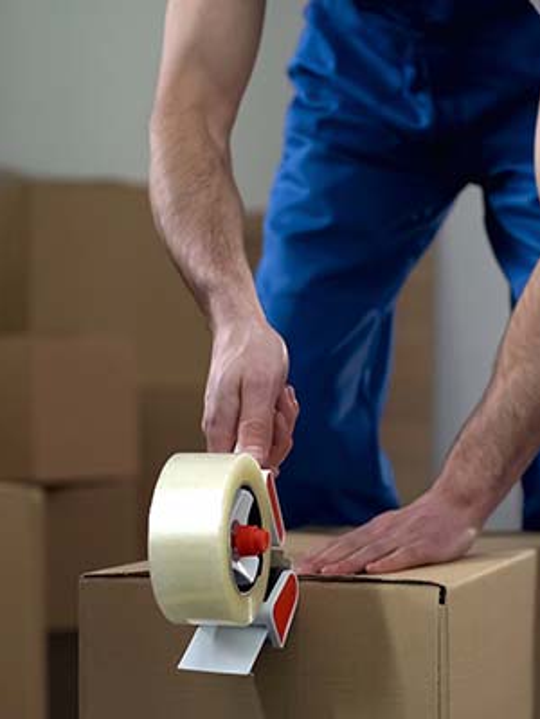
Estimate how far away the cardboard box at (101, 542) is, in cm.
334.2
